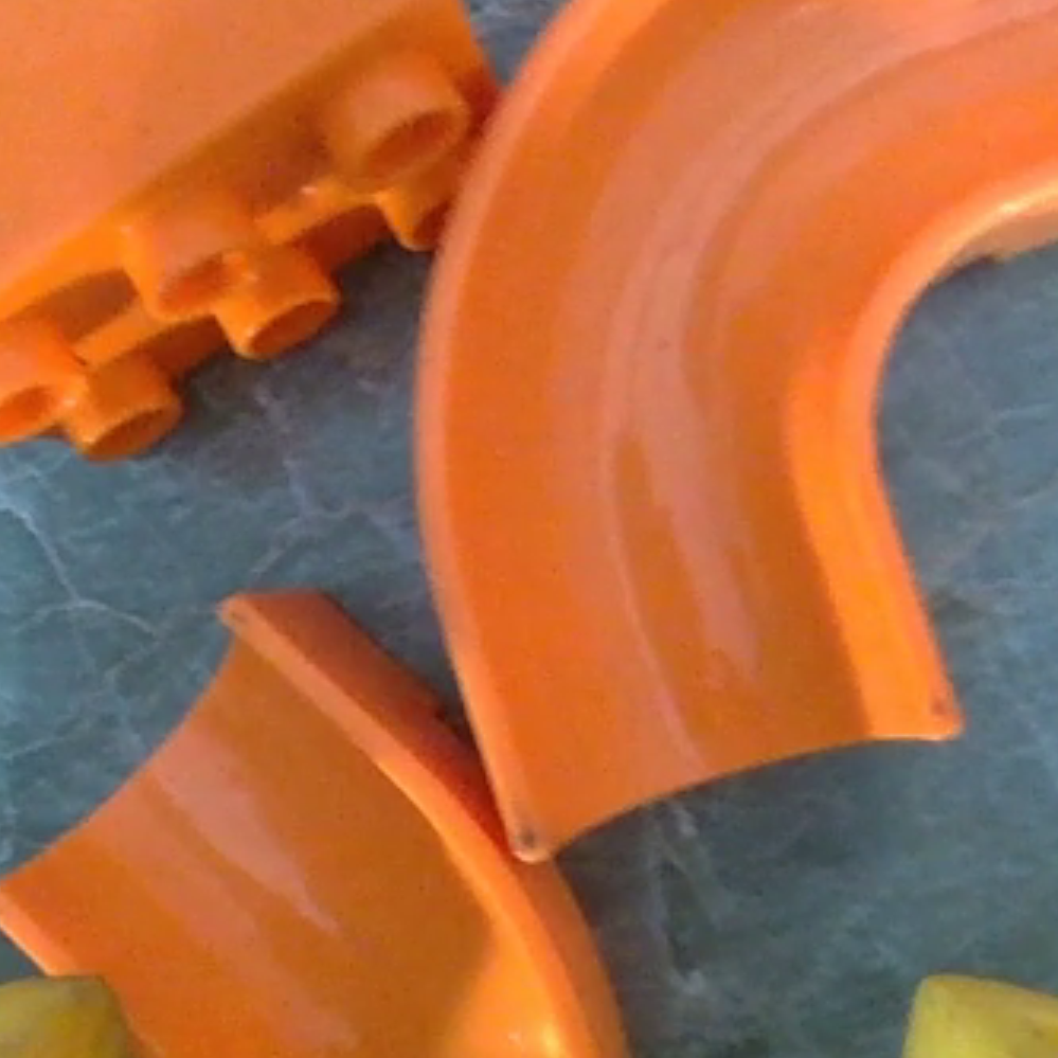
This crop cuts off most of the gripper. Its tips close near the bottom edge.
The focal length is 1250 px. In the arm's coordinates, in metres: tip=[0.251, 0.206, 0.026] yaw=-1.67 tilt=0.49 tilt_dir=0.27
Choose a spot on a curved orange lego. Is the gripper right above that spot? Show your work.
Curved orange lego: pixel (363, 1002)
Where the gripper would land: (513, 1038)
Gap right in the image ≈ -0.012 m
Gap up in the image ≈ 0.002 m
Image right, in the arm's axes = (cos(yaw), sin(yaw)) = (cos(-1.67), sin(-1.67)) = (-0.099, -0.995)
Image up, in the arm's axes = (-sin(yaw), cos(yaw)) = (0.995, -0.099)
Move = gap right * image right + gap up * image up = -0.012 * (-0.099, -0.995) + 0.002 * (0.995, -0.099) = (0.003, 0.012) m
New position = tip + move = (0.251, 0.206) + (0.003, 0.012) = (0.254, 0.218) m
Length of the move = sqrt(0.003^2 + 0.012^2) = 0.012 m
Lined up (within 0.02 m)? 0.012 < 0.02, so yes
